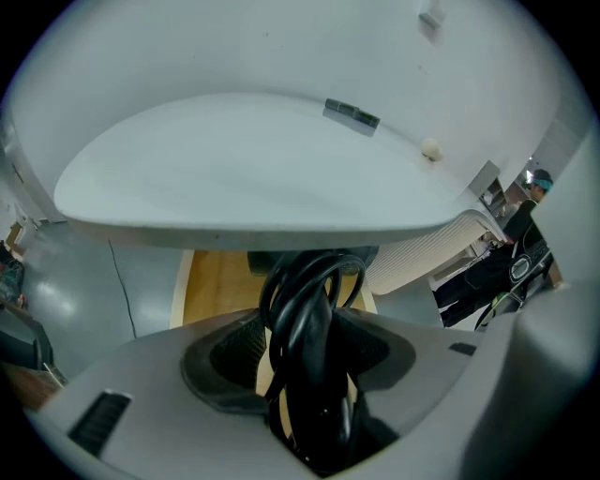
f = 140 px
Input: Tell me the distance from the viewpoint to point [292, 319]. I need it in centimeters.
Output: 7.8cm
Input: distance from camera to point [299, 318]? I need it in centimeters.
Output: 7.7cm
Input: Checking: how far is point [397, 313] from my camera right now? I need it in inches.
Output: 31.5in
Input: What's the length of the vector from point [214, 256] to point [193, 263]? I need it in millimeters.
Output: 78mm
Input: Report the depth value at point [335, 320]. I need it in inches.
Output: 3.3in
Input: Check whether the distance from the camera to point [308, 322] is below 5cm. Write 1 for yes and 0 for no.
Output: 0
